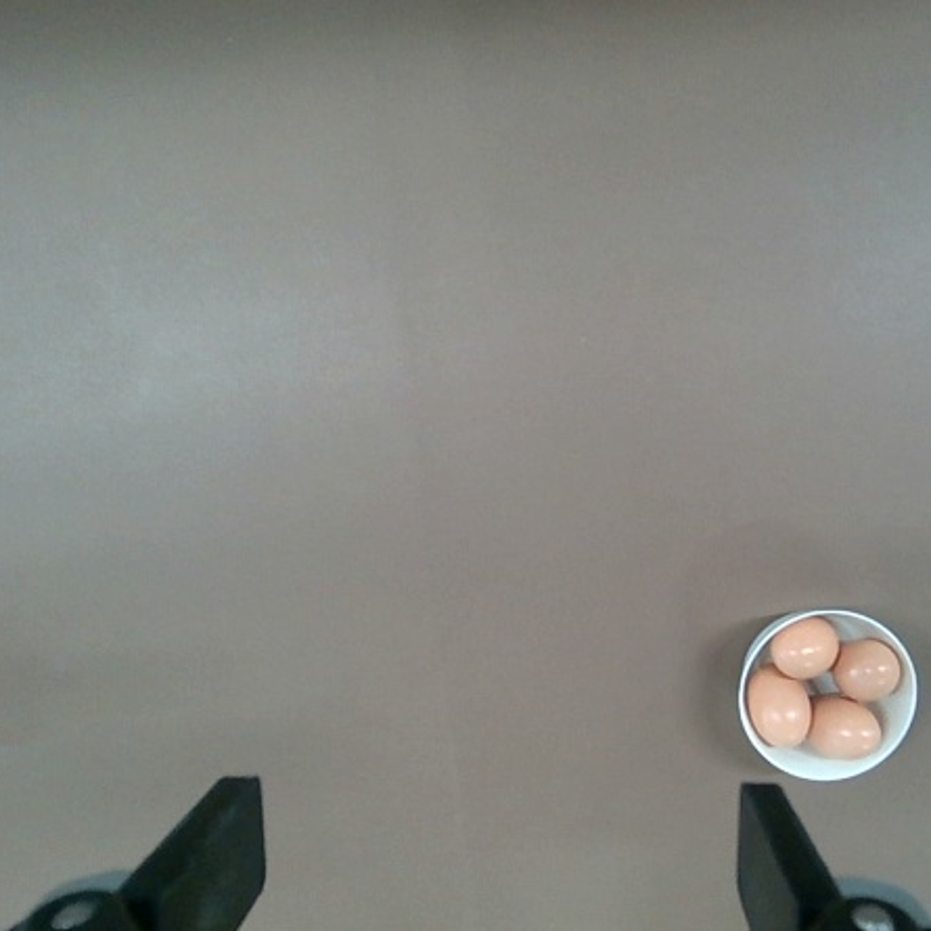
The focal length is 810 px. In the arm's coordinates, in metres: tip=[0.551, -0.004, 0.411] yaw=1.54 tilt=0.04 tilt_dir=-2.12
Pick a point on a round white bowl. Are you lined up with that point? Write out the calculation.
Round white bowl: pixel (829, 770)
Spot straight below the gripper: (560, 533)
Error right in the picture ≈ 0.181 m
Error up in the picture ≈ -0.159 m
Picture right, in the arm's axes = (cos(yaw), sin(yaw)) = (cos(1.54), sin(1.54)) = (0.031, 1.000)
Picture up, in the arm's axes = (-sin(yaw), cos(yaw)) = (-1.000, 0.031)
Move = error right × picture right + error up × picture up = 0.181 × (0.031, 1.000) + (-0.159) × (-1.000, 0.031) = (0.165, 0.176) m
Goal = tip + move = (0.551, -0.004) + (0.165, 0.176) = (0.716, 0.172) m
Distance to move = √(0.165² + 0.176²) = 0.241 m
Lined up (within 0.02 m)? 0.241 ≥ 0.02, so no
